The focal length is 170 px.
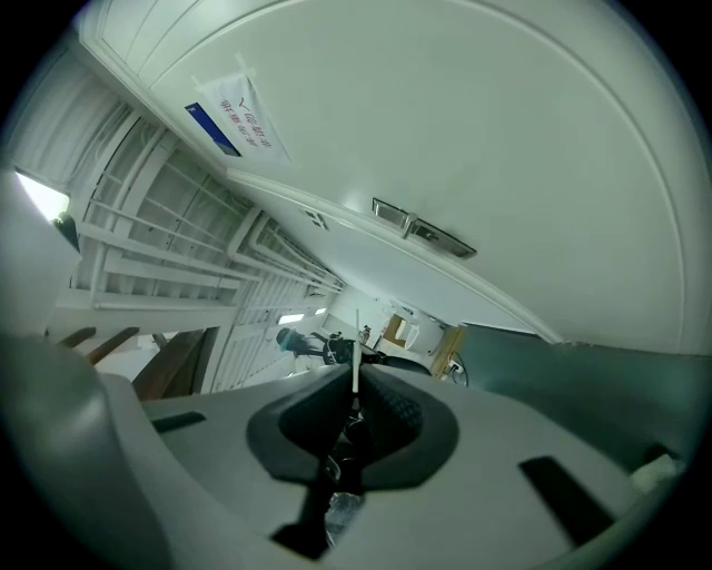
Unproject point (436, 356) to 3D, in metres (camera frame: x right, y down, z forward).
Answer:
(1.112, 1.053, 2.139)

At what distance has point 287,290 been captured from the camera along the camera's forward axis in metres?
2.945

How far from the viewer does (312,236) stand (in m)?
1.386

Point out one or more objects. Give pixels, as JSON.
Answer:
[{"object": "thin key", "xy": [357, 353]}]

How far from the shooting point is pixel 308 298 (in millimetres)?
3836

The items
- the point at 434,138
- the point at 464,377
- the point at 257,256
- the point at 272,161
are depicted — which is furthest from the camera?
the point at 257,256

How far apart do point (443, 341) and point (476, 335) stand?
3.233ft

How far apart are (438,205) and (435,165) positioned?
0.110 metres

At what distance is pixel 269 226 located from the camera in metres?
1.524

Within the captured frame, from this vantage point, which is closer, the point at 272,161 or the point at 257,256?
the point at 272,161

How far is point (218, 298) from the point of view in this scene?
62.61 inches

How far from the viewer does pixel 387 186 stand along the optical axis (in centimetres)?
37.1

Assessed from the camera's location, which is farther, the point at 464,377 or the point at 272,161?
the point at 464,377

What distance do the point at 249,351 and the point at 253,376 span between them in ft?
2.581

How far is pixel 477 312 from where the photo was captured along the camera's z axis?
3.266 feet

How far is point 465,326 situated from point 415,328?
3.148 feet

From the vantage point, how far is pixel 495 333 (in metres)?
1.068

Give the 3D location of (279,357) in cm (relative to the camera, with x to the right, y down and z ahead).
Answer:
(-181.8, 175.8, 351.4)
